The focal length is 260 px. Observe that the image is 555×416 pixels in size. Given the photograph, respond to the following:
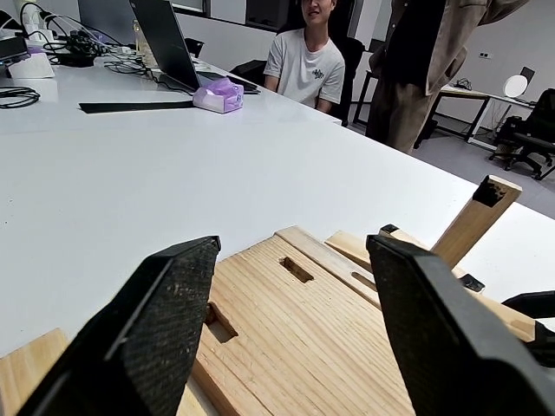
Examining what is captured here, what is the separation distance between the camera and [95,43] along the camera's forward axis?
3.328ft

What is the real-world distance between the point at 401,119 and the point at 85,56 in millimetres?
1232

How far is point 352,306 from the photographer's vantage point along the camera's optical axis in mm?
227

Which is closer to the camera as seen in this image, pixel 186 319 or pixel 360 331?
pixel 186 319

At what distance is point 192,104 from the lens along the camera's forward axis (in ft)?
2.429

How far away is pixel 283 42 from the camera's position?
3.852 ft

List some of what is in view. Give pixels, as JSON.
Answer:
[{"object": "long white bench", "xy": [130, 191]}, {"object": "open laptop", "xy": [170, 44]}]

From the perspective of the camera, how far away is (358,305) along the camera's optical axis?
0.748 ft

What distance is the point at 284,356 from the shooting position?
0.176m

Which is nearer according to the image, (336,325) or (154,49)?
(336,325)

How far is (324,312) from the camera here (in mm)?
215

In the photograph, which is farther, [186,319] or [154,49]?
[154,49]

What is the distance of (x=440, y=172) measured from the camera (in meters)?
0.629

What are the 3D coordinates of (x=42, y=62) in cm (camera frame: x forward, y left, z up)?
(66.3, 62.4, 41.7)

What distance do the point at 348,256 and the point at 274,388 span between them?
0.537 feet

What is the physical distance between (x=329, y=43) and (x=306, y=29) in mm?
116

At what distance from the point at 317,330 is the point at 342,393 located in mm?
44

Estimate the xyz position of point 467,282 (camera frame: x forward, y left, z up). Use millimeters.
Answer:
(282, -196, -62)
